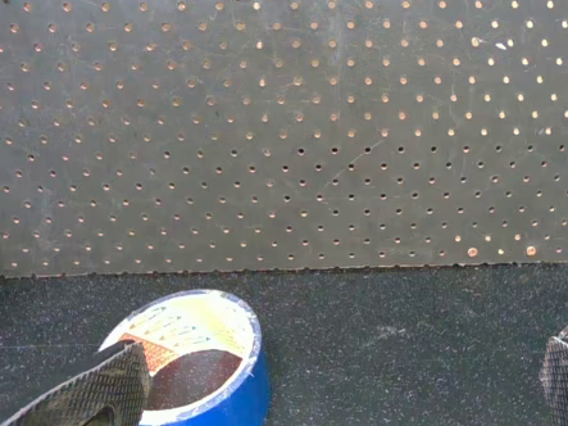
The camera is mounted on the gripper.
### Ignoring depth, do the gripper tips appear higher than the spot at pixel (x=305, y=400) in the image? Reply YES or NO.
YES

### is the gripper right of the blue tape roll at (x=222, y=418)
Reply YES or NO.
YES

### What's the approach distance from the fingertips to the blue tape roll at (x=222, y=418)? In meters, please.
Around 0.062 m

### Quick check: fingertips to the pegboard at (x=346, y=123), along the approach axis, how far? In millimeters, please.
Around 239 mm

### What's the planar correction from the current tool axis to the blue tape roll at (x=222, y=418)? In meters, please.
0.064 m left and 0.115 m down

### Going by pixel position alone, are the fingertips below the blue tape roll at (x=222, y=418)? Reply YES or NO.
NO

